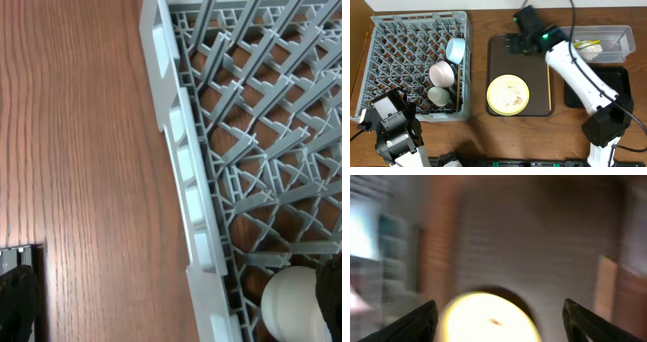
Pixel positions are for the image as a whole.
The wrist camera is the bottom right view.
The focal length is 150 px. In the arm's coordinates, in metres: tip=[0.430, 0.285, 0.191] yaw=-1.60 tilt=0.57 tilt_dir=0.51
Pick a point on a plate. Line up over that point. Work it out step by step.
Plate: at (488, 318)
Going straight down, the gripper lands at: (530, 282)
Error right in the picture ~ -0.082 m
Error up in the picture ~ -0.078 m
Picture right, in the arm's axes = (cos(yaw), sin(yaw)) = (cos(-1.60), sin(-1.60)) = (-0.029, -1.000)
Picture up, in the arm's axes = (-sin(yaw), cos(yaw)) = (1.000, -0.029)
Move = error right * picture right + error up * picture up = -0.082 * (-0.029, -1.000) + (-0.078) * (1.000, -0.029) = (-0.076, 0.084) m
New position = tip + move = (0.430, 0.285) + (-0.076, 0.084) = (0.354, 0.369) m
Length of the move = sqrt((-0.076)**2 + 0.084**2) = 0.113 m
Lined up before the move (within 0.02 m)? 0.113 >= 0.02, so no
